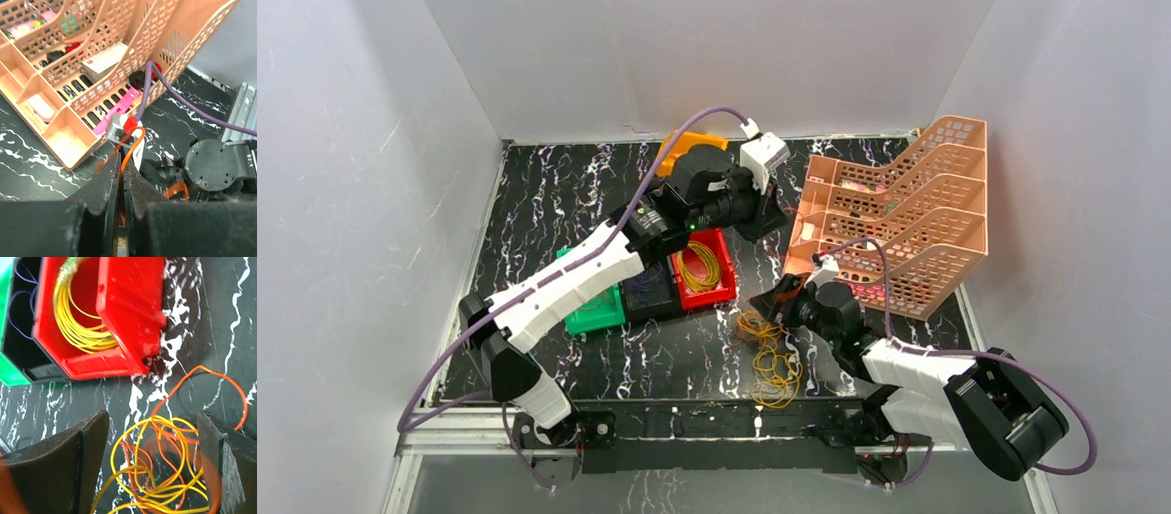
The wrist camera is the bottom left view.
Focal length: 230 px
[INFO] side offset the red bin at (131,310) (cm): 1.7 left
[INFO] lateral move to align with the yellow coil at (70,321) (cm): 8.8 left
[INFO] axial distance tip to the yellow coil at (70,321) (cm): 12.7
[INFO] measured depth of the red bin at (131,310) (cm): 19.0
